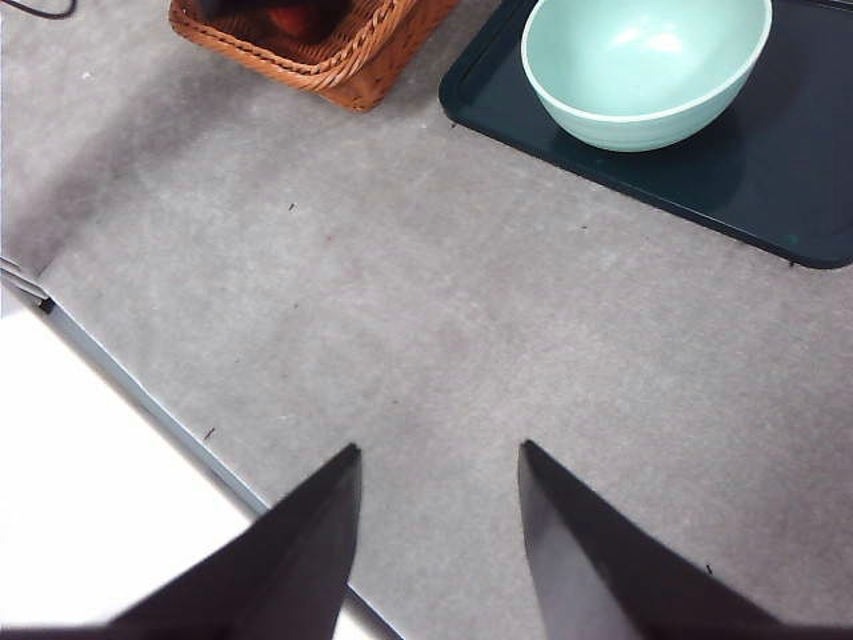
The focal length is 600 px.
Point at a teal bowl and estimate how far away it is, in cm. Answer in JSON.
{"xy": [632, 74], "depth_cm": 36.4}
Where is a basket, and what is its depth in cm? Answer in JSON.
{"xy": [353, 67], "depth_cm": 36.0}
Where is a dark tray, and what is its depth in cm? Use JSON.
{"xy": [765, 176], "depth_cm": 31.4}
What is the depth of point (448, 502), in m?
0.301
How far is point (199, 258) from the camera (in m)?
0.420
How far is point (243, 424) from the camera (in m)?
0.355
